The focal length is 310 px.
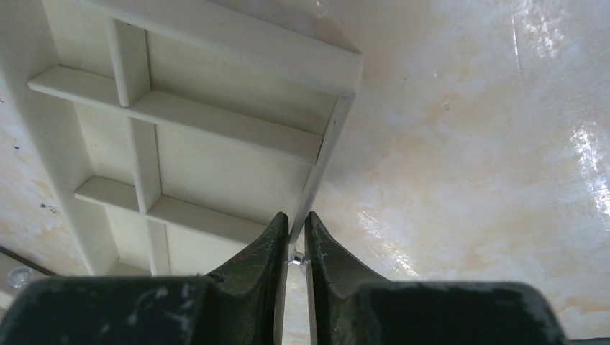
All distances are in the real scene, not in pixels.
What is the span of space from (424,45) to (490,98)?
1.27 inches

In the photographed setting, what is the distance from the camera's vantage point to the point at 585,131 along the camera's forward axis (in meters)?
0.113

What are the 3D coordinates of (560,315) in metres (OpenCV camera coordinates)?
(0.155, 0.085, 0.186)

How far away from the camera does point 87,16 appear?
0.123 m

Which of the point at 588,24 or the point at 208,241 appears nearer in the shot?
the point at 588,24

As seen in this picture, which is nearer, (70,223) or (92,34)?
(92,34)

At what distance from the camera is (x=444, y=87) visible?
0.114m

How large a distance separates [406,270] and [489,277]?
4.6 cm

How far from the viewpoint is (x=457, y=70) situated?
0.359ft

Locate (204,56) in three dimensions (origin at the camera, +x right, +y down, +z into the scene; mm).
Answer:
(-40, -48, 124)

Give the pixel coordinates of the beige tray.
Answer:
[327, 154]

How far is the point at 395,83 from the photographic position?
0.386ft

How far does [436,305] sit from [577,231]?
15.9cm

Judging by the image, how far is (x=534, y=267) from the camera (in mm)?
164

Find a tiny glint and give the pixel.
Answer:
(296, 259)

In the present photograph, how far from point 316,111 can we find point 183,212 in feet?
0.333

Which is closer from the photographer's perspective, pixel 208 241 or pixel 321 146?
pixel 321 146

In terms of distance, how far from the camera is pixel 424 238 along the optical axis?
0.168 metres

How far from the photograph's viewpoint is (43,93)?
13.6 centimetres
